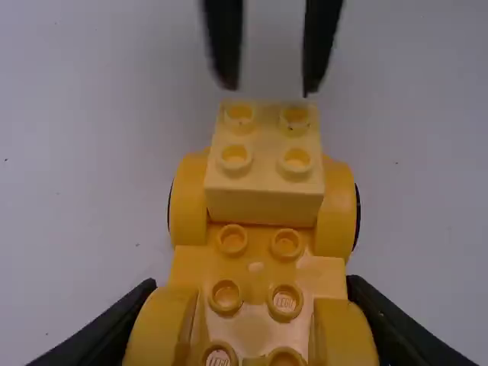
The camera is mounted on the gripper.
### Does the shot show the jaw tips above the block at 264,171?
no

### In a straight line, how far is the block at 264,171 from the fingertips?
4.1 centimeters

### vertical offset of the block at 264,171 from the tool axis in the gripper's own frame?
4.0 centimeters up

